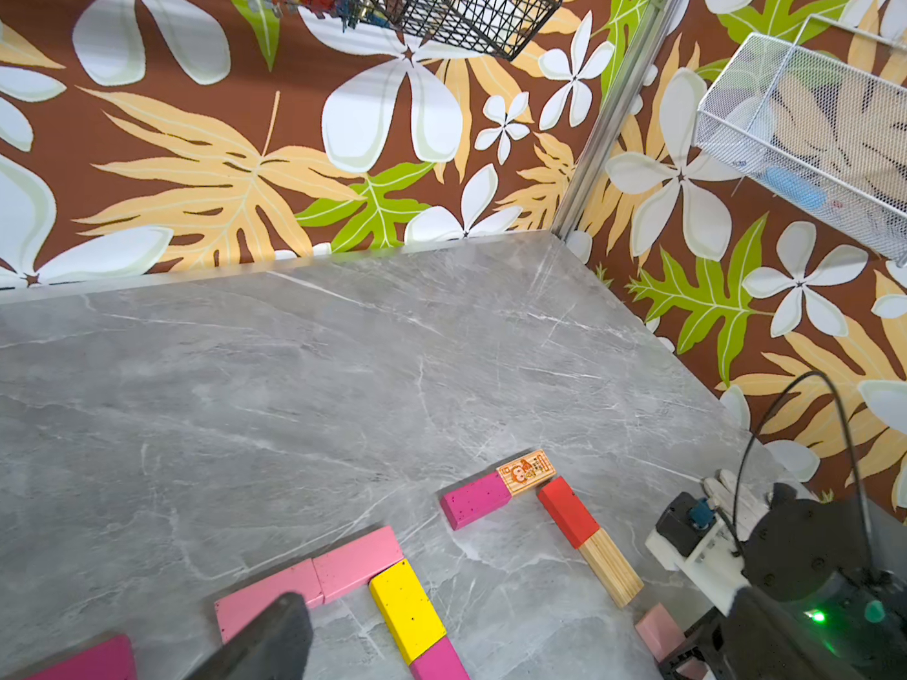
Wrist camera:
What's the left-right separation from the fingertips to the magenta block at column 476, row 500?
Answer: 3.6 centimetres to the left.
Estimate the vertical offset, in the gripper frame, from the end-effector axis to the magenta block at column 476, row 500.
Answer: 18.6 centimetres down.
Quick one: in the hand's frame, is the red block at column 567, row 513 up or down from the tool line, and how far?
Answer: 21.6 centimetres down.
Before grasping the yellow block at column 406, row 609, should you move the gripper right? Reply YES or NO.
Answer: NO.
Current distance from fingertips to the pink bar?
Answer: 27.1 centimetres.
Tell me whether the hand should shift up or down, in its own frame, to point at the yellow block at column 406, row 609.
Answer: Down.
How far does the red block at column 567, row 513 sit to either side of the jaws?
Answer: 4.9 centimetres to the right.
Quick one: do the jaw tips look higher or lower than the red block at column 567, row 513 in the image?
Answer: Lower.
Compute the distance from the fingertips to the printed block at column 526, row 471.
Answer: 34.2 centimetres.
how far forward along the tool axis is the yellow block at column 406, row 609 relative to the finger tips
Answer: 14.8 centimetres.
